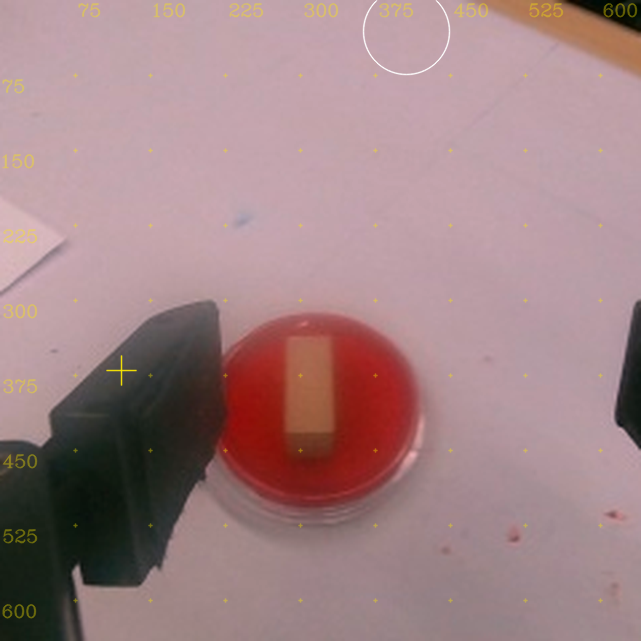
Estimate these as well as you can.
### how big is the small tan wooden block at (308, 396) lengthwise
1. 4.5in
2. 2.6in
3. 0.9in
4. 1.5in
4. 1.5in

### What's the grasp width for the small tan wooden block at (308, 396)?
0.6in

